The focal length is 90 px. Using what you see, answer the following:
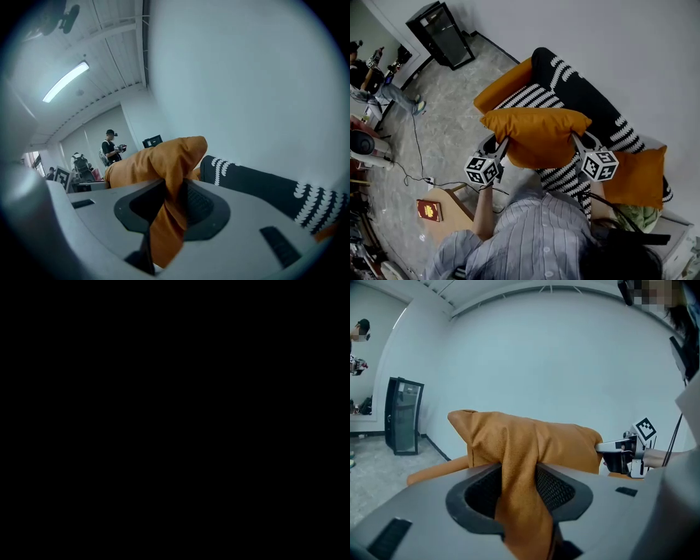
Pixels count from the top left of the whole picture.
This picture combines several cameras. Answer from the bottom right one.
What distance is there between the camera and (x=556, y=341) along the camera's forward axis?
68.4 cm

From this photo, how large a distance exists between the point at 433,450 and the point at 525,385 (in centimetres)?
184.8

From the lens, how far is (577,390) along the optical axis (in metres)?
0.670

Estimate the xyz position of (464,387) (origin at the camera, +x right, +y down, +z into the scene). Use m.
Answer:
(-0.732, -0.394, 0.980)

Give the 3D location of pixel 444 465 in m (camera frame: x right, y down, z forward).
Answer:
(-0.540, 0.321, 0.485)

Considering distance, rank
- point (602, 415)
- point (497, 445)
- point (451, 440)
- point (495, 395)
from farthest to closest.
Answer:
point (451, 440) → point (495, 395) → point (602, 415) → point (497, 445)

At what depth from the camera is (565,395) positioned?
0.696 meters

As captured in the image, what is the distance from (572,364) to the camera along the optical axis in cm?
66.8

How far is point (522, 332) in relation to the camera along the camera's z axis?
761 millimetres

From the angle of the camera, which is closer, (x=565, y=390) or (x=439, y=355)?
(x=565, y=390)

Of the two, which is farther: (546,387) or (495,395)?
(495,395)

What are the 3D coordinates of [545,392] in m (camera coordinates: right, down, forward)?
(0.166, -0.216, 0.739)

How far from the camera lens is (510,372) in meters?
0.812

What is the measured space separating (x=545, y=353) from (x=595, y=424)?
2.368ft

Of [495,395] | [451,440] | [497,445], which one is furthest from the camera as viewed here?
[451,440]

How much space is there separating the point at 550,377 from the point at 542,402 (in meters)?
0.221

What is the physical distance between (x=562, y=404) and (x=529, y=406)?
26.0cm

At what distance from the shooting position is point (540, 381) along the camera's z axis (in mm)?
745

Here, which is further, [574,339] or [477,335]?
[477,335]

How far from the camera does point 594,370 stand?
24.42 inches

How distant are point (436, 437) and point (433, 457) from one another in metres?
0.338

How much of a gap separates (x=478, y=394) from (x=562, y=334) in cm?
103.2

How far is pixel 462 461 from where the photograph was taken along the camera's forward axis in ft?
1.996
